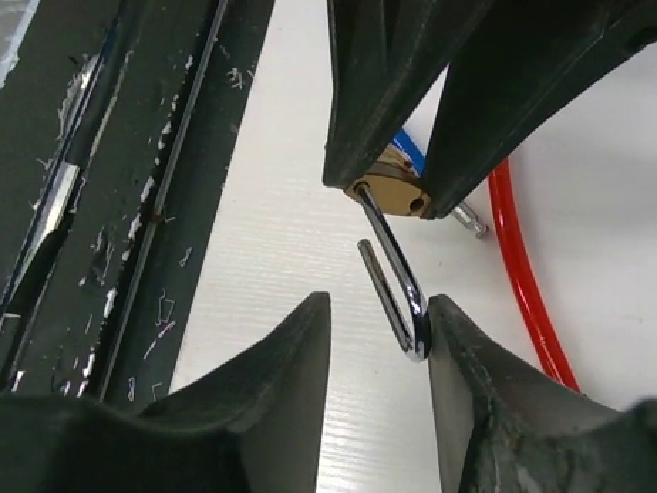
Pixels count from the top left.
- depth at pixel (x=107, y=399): 0.318 m
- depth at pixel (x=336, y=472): 0.275 m
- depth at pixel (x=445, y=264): 0.301 m
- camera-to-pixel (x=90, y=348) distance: 0.315 m
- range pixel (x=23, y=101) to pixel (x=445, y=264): 0.289 m
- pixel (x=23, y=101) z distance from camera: 0.374 m
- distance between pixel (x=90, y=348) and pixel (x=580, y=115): 0.311 m
